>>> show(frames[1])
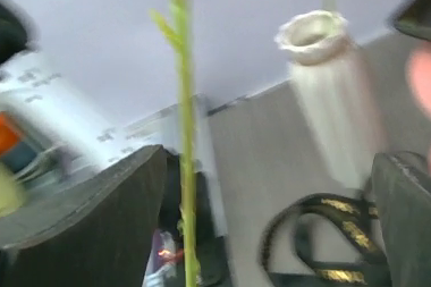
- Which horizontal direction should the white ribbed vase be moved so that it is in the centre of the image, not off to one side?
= left
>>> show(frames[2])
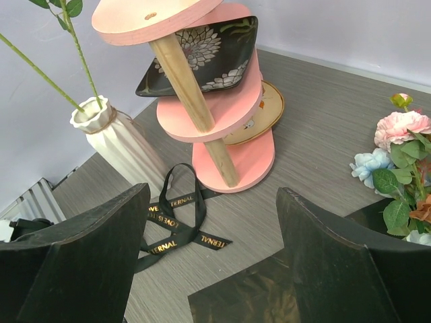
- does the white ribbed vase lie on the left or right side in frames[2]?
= left
